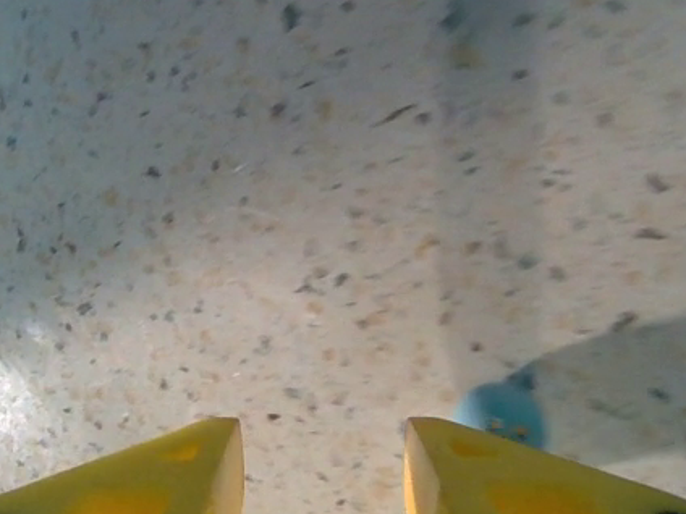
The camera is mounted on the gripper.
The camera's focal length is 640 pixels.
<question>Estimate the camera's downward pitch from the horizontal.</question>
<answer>68°</answer>
